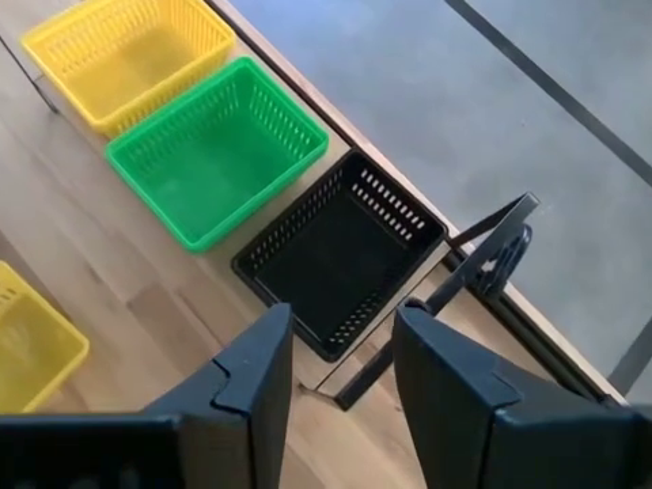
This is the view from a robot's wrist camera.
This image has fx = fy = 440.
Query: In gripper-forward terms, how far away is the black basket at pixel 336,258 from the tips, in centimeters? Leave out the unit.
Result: 29.5
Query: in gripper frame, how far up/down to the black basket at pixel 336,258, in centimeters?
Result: down: 10.3
